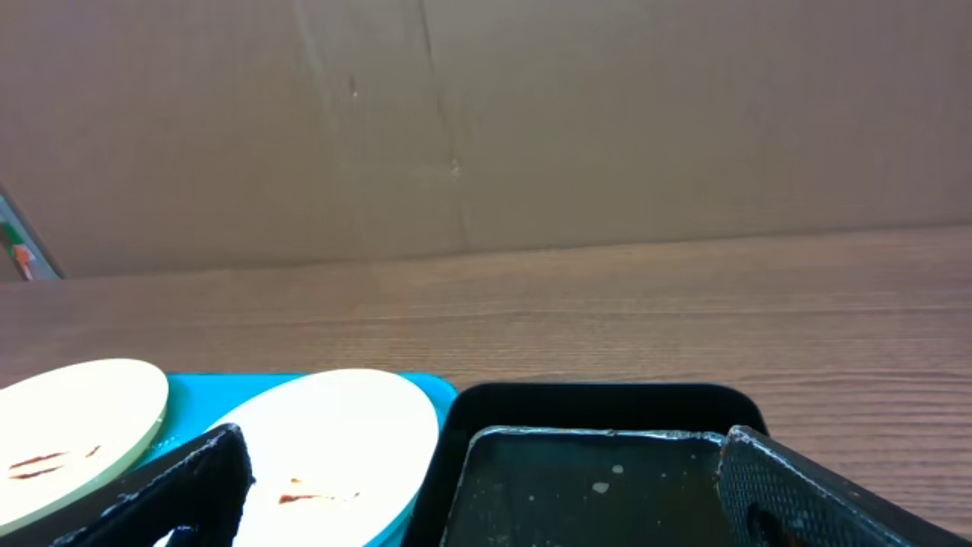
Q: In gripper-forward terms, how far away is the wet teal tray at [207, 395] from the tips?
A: Around 279 mm.
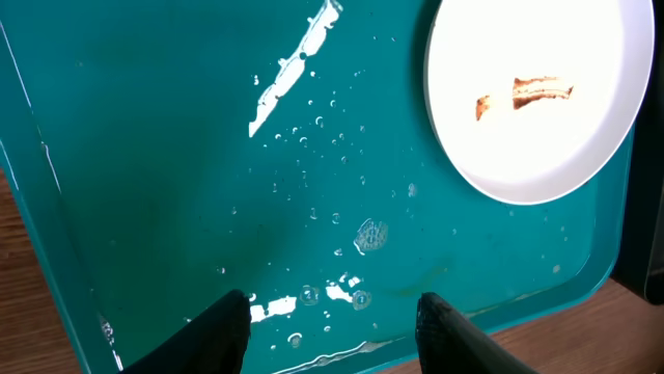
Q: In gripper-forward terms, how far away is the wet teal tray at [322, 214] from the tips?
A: Around 123 mm.
